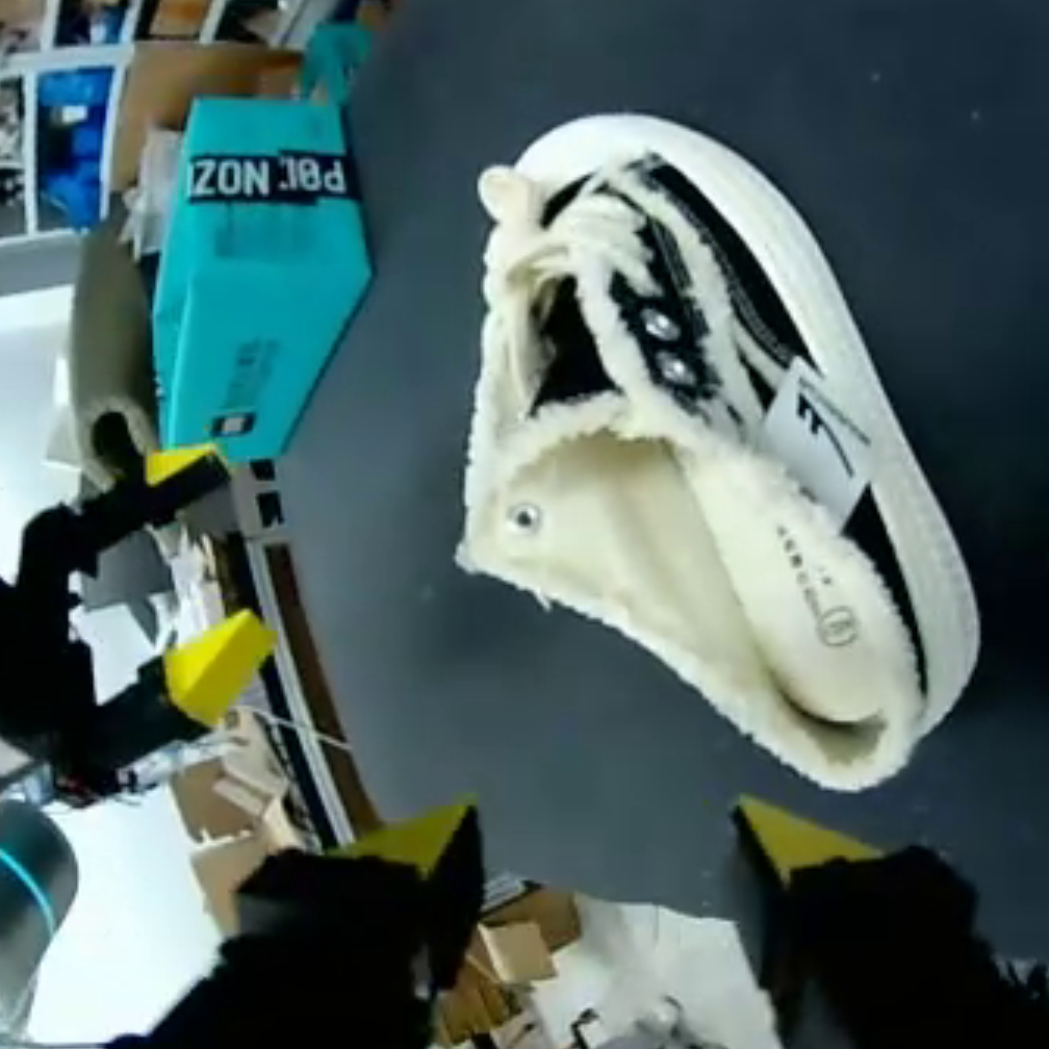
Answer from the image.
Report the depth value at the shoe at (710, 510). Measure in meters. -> 0.222
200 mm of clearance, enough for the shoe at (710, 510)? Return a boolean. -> True
